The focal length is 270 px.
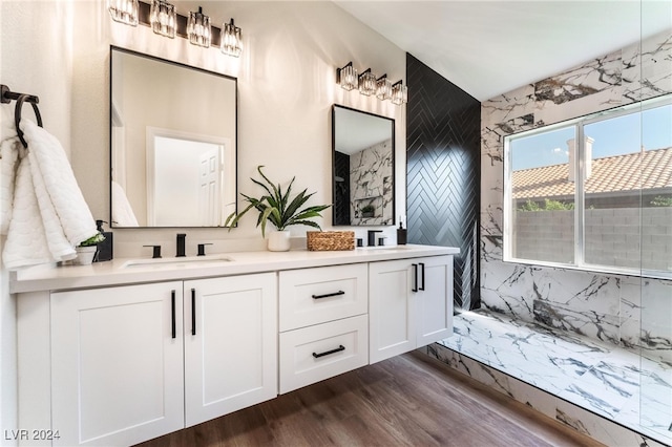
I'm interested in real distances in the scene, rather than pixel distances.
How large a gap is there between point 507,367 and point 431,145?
1.94 m

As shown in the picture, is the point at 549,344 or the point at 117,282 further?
the point at 549,344

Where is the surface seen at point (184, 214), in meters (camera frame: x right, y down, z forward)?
(-0.85, -0.05, 1.54)

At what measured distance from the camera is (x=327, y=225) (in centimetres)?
208

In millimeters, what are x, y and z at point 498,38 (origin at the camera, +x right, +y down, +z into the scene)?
(1271, -1452, 2148)

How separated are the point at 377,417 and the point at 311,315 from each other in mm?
726

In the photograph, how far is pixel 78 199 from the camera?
908mm

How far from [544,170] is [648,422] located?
2094 millimetres

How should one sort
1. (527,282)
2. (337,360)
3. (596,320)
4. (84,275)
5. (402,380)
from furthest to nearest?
1. (527,282)
2. (596,320)
3. (402,380)
4. (337,360)
5. (84,275)

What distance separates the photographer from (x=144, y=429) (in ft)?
3.34

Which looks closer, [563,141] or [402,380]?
[402,380]

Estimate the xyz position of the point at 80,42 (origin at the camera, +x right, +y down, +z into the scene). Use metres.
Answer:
(-1.23, -0.87, 1.32)

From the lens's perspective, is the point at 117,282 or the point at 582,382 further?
the point at 582,382

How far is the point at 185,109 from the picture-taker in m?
1.55

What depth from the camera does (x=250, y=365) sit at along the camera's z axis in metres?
1.22

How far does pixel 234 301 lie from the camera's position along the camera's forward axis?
3.85ft

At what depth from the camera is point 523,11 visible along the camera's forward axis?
187 cm

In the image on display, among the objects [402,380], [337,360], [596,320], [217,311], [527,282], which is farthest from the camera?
[527,282]

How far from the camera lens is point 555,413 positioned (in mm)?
1529

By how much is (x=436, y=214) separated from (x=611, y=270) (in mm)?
1421

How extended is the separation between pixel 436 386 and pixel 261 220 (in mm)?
1569

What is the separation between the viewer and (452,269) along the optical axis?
202 centimetres

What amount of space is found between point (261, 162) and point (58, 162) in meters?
1.03
